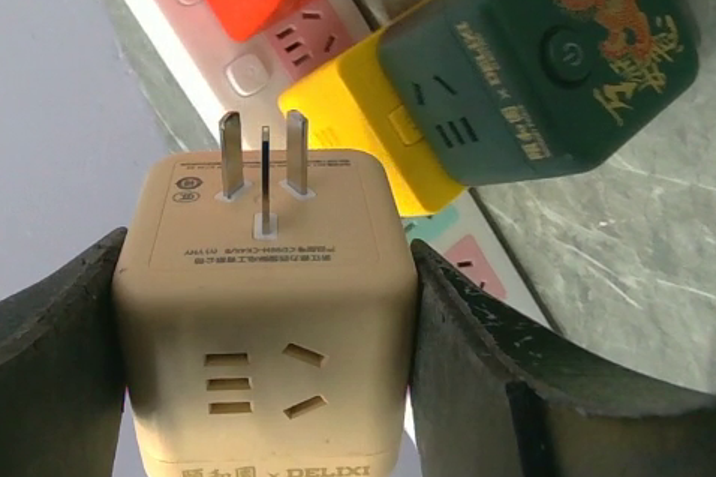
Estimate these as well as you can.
Input: To bring the camera into contact with one of the cream cube plug adapter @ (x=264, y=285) or the white power strip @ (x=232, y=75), which needs less travel?
Output: the cream cube plug adapter
Input: If the picture were flipped upside down, would the cream cube plug adapter be above the white power strip?
Output: yes
Input: Suppose you skip the white power strip except when it is farther from the camera than the cream cube plug adapter. Do you skip the white power strip?
Output: no
